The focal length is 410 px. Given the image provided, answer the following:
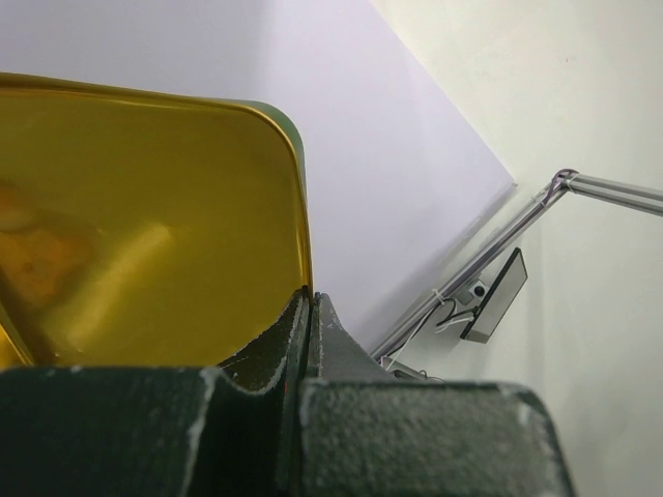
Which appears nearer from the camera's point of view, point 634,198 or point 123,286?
point 123,286

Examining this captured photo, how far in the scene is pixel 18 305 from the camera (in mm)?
182

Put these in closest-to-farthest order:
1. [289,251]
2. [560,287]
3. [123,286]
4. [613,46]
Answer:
[289,251] → [123,286] → [613,46] → [560,287]

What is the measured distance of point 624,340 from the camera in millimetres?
1217

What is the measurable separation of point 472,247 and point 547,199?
204mm

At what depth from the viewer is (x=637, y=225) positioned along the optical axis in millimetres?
1091

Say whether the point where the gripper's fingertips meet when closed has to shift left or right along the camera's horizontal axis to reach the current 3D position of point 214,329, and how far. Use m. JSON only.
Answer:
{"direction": "left", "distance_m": 0.044}

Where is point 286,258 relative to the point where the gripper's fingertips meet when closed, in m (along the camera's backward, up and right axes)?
(0.001, 0.015, -0.010)

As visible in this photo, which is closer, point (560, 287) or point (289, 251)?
point (289, 251)

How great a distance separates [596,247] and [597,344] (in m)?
0.320

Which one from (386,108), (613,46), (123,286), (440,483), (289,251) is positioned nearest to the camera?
(440,483)

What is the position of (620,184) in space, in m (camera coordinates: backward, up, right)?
(-0.739, 0.122, 0.534)

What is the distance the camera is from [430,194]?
0.936m

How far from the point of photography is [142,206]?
152mm

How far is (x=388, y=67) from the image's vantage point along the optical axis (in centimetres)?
82.9

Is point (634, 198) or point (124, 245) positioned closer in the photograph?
point (124, 245)

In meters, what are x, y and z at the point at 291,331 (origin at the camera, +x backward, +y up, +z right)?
(-0.101, -0.020, -0.010)

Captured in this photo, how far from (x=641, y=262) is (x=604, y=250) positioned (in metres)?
0.135

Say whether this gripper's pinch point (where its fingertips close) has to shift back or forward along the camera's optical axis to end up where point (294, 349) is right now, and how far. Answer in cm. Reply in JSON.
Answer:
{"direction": "back", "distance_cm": 5.7}

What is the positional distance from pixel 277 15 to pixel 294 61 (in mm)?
87

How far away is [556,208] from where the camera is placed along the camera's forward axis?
1.041 m

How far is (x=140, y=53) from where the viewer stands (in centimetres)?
74.0

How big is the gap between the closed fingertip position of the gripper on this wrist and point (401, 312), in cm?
88.8

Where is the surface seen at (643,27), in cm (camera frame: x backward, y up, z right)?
(-90.3, 50.2, 70.4)

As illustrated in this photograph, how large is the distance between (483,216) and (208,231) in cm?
93.6

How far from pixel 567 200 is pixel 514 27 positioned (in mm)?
446

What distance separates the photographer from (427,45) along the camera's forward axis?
2.767ft
